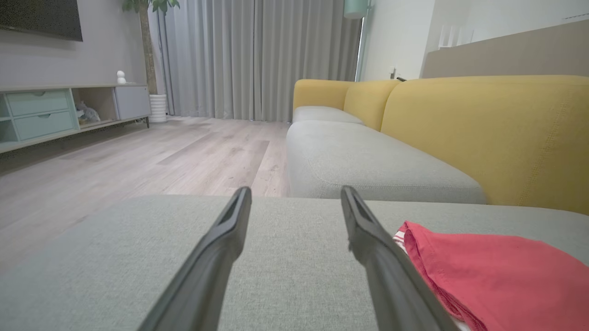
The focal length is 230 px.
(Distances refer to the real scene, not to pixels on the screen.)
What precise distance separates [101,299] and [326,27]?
3.84 meters

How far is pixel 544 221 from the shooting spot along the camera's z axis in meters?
0.40

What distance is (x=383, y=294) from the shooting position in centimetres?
6.6

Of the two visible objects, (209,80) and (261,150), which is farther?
(209,80)

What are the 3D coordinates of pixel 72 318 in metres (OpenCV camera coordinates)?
(-0.201, 0.130, 0.189)

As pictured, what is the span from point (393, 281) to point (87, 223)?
1.476 ft

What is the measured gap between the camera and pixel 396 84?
61.05 inches

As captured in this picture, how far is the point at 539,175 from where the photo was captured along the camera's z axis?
0.58 meters

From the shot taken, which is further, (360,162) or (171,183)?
(171,183)

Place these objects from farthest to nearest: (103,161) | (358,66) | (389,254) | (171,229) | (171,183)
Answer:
1. (358,66)
2. (103,161)
3. (171,183)
4. (171,229)
5. (389,254)

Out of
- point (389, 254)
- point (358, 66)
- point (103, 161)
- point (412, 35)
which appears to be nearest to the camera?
point (389, 254)

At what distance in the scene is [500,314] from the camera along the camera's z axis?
6.96 inches

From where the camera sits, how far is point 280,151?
6.691 ft

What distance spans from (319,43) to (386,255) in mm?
3809

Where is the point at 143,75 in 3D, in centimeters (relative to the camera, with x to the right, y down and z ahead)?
(-203.6, -134.0, 294.8)

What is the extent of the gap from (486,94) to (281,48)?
316.9 centimetres

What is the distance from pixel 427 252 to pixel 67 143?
2.75m

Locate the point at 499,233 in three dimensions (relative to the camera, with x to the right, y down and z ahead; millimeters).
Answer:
(319, 92, 340)

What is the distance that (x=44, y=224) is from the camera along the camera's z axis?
865 mm

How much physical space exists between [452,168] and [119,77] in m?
3.11

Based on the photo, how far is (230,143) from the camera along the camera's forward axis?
2.25 metres

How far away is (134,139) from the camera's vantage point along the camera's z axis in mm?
2155

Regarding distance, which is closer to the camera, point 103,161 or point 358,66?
point 103,161
